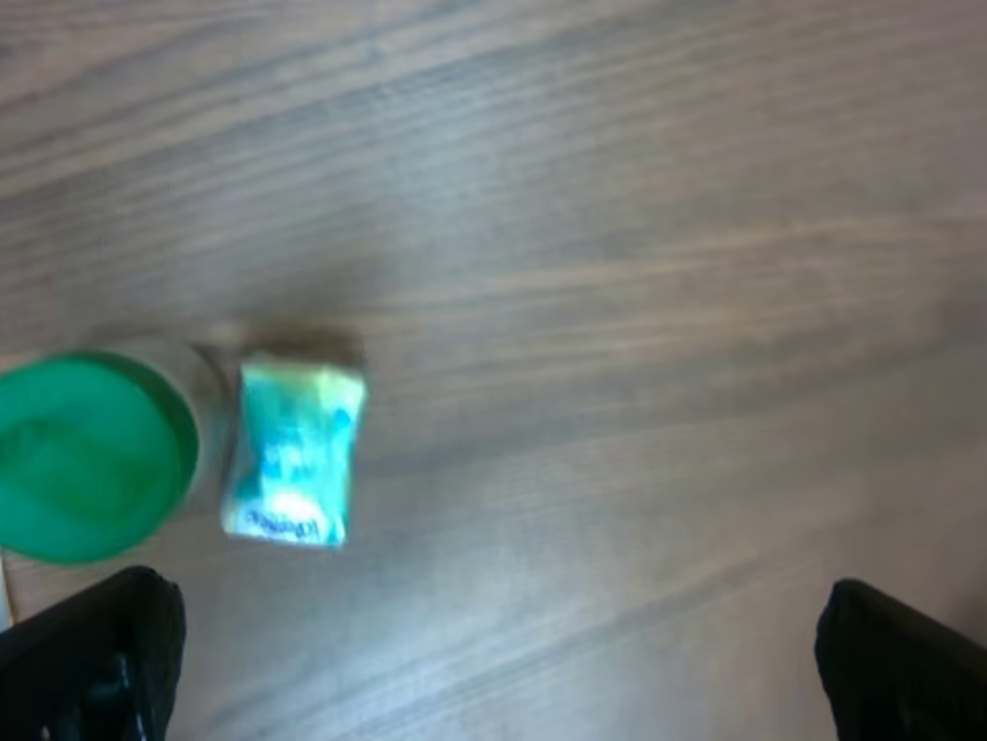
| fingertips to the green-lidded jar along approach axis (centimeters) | 10.2 |
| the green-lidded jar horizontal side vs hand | left |
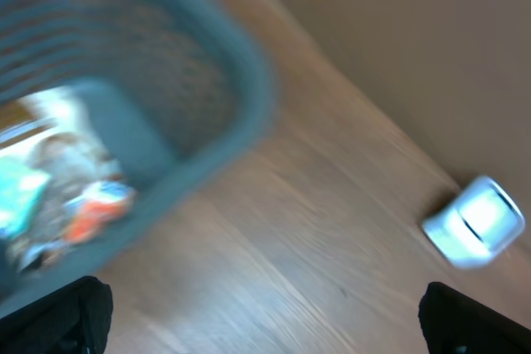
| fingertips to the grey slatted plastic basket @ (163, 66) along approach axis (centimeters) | 28.5 |
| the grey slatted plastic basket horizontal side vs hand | left |
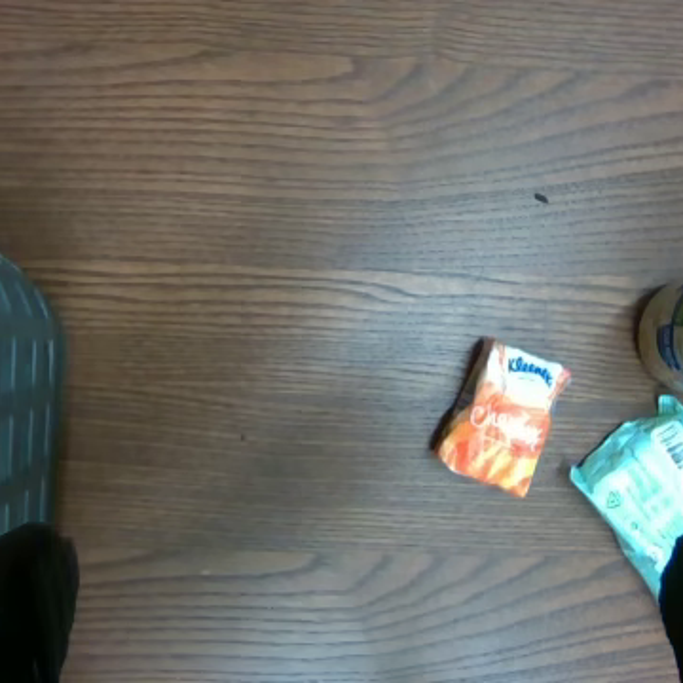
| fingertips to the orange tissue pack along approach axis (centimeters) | 20.2 |
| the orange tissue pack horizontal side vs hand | right |
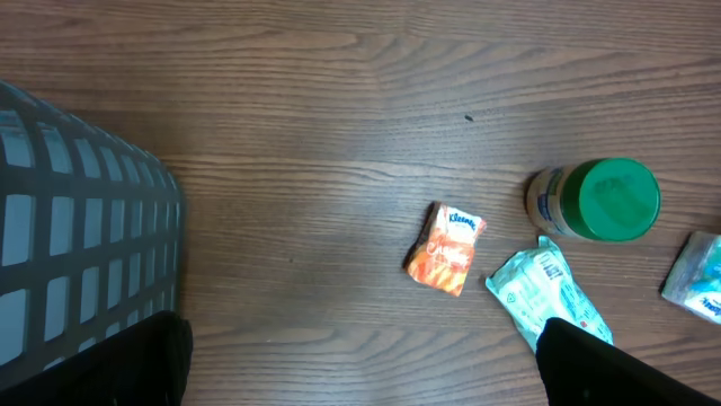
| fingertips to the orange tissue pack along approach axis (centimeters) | 20.5 |
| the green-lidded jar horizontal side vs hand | right |
